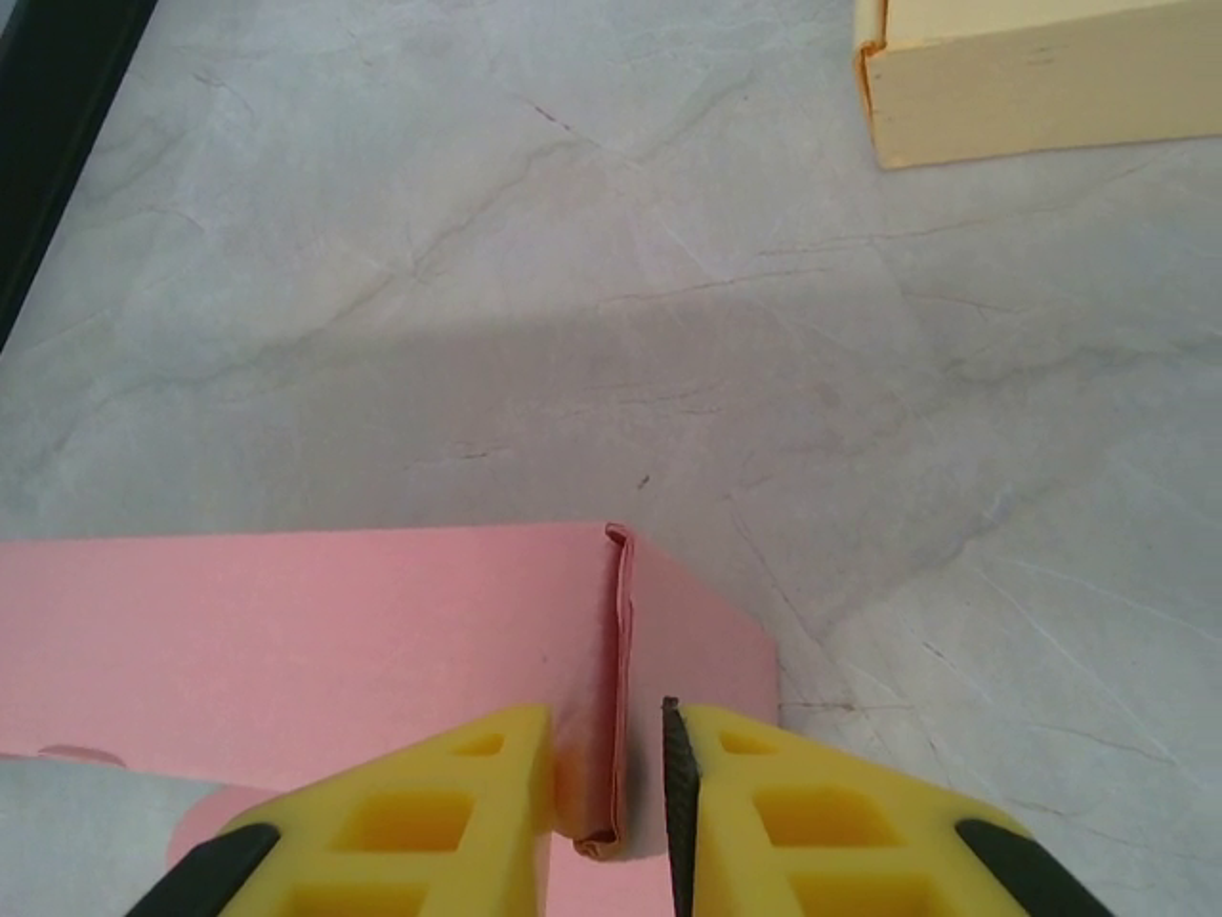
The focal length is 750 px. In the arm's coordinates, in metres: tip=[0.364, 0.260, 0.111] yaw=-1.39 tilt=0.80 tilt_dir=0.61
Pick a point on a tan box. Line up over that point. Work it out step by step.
Tan box: pixel (965, 77)
Going straight down, the gripper lands at: (614, 744)
Error right in the picture ≈ 0.057 m
Error up in the picture ≈ 0.131 m
Picture right, in the arm's axes = (cos(yaw), sin(yaw)) = (cos(-1.39), sin(-1.39)) = (0.180, -0.984)
Picture up, in the arm's axes = (-sin(yaw), cos(yaw)) = (0.984, 0.180)
Move = error right · picture right + error up · picture up = 0.057 · (0.180, -0.984) + 0.131 · (0.984, 0.180) = (0.139, -0.033) m
New position = tip + move = (0.364, 0.260) + (0.139, -0.033) = (0.503, 0.227) m
Length of the move = √(0.139² + (-0.033)²) = 0.143 m
Lined up to begin with (within 0.02 m)? 0.143 ≥ 0.02, so no
